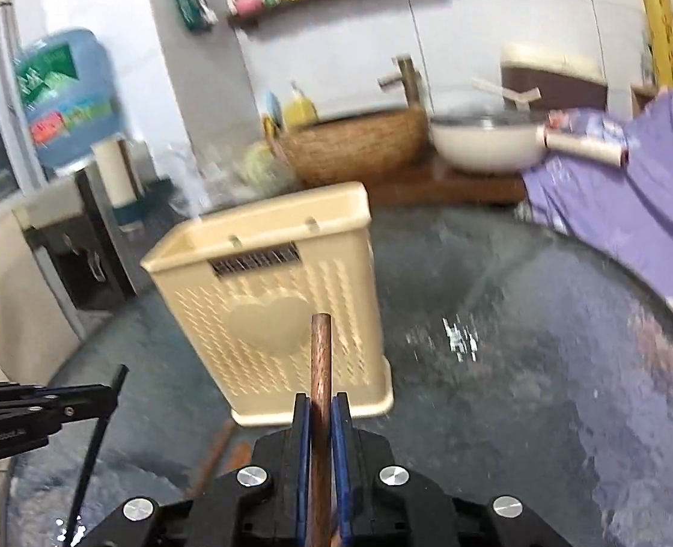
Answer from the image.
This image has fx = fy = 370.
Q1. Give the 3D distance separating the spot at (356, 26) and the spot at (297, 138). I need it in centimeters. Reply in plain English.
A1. The straight-line distance between the spot at (356, 26) and the spot at (297, 138) is 52.9 centimetres.

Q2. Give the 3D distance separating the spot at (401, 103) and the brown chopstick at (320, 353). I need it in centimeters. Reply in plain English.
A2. The straight-line distance between the spot at (401, 103) and the brown chopstick at (320, 353) is 114.4 centimetres.

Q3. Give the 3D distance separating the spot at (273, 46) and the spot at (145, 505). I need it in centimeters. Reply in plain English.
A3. The straight-line distance between the spot at (273, 46) and the spot at (145, 505) is 133.3 centimetres.

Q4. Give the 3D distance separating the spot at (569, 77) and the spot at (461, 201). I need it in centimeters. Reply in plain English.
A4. The straight-line distance between the spot at (569, 77) and the spot at (461, 201) is 47.1 centimetres.

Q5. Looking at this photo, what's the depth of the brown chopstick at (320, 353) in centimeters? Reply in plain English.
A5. Relative to the camera, the brown chopstick at (320, 353) sits at a depth of 12.2 centimetres.

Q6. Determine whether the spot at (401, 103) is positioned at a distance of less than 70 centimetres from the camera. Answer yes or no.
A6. no

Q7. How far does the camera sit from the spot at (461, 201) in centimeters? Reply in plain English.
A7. The spot at (461, 201) is at a depth of 72.7 centimetres.

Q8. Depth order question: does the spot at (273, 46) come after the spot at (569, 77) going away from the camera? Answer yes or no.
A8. yes

